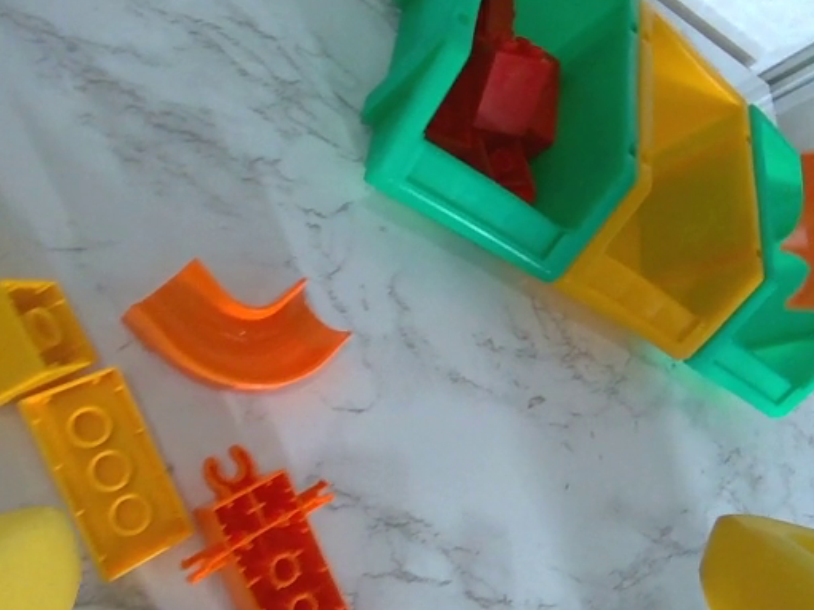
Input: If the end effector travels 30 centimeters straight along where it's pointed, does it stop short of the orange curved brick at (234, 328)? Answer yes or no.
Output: No.
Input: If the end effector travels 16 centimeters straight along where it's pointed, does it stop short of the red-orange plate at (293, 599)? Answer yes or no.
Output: No.
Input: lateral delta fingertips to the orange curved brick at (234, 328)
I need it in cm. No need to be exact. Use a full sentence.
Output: Compared with the fingertips, the orange curved brick at (234, 328) sits off to the side by 6 centimeters left.
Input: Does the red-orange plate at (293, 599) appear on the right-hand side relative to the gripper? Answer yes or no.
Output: No.
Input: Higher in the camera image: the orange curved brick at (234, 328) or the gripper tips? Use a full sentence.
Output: The orange curved brick at (234, 328) is higher in the camera image.
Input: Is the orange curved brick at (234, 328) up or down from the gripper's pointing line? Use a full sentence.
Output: In the tool frame, pointing straight at the orange curved brick at (234, 328) requires the gripper to move down.
